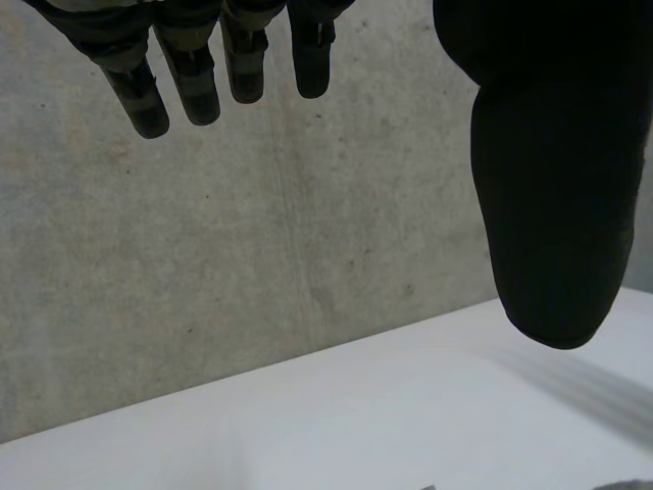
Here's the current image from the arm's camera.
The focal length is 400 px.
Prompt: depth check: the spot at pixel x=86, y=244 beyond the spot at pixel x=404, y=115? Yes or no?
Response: no

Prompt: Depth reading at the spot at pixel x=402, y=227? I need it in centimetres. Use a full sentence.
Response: Relative to the camera, the spot at pixel x=402, y=227 sits at a depth of 78.5 centimeters.

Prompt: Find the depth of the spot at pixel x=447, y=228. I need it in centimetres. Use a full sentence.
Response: The depth at the spot at pixel x=447, y=228 is 81.8 centimeters.

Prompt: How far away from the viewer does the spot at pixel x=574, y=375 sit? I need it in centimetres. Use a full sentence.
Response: The spot at pixel x=574, y=375 has a depth from the camera of 54.7 centimeters.

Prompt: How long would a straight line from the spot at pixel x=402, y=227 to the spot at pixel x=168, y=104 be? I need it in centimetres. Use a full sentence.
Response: From the spot at pixel x=402, y=227 to the spot at pixel x=168, y=104 it is 46.4 centimeters.

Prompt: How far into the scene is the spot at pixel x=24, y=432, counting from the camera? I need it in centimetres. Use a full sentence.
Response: The depth at the spot at pixel x=24, y=432 is 61.9 centimeters.

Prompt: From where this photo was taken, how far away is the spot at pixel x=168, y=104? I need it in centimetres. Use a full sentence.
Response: The spot at pixel x=168, y=104 sits 62.1 centimeters from the camera.

